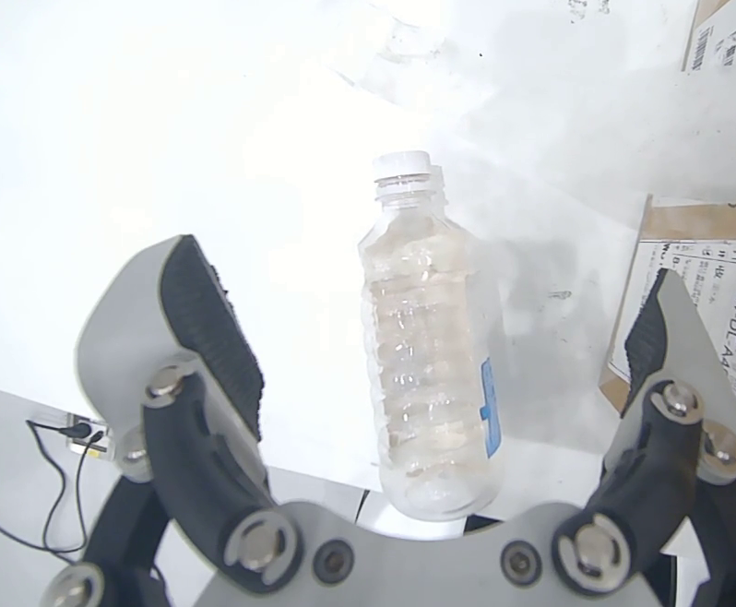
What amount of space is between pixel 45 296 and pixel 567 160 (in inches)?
13.49

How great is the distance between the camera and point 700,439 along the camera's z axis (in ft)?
0.252

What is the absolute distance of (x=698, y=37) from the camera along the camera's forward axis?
0.636 feet

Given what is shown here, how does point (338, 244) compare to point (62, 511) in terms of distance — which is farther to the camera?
point (62, 511)

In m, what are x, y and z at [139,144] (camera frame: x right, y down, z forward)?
(-0.140, -0.098, 0.278)

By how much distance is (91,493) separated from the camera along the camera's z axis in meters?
1.096

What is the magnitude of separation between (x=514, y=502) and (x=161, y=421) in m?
0.260

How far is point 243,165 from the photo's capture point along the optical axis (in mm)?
269

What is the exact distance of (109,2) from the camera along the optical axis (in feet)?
0.862

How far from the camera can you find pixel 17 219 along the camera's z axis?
0.304 metres

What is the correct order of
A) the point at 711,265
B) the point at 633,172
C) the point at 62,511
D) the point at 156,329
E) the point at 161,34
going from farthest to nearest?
the point at 62,511
the point at 161,34
the point at 633,172
the point at 711,265
the point at 156,329

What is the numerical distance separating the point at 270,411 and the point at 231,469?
226mm

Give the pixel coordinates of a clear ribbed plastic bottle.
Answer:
(430, 351)

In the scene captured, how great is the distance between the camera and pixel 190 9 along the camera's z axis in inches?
10.02

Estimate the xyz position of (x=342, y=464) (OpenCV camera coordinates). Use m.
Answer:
(-0.015, 0.103, 0.299)

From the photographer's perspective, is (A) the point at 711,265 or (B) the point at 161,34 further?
(B) the point at 161,34

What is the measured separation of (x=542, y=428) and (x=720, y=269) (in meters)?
0.150

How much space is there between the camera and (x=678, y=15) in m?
0.203
